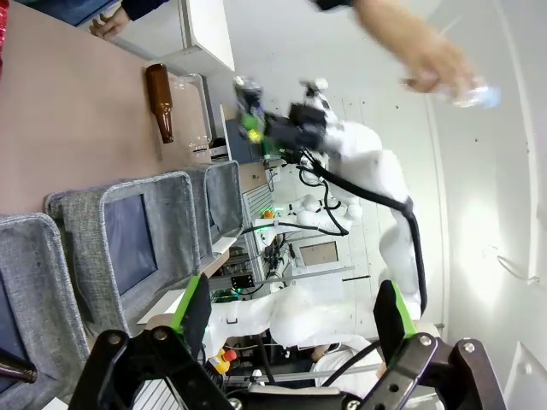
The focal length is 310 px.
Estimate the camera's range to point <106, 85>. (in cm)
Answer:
about 51.2 cm
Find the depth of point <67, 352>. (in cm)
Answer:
about 28.8 cm
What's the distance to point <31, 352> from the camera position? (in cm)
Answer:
about 25.7 cm
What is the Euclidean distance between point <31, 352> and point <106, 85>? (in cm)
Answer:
about 48.5 cm
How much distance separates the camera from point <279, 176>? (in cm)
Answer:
about 256.8 cm
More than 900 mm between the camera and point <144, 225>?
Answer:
no
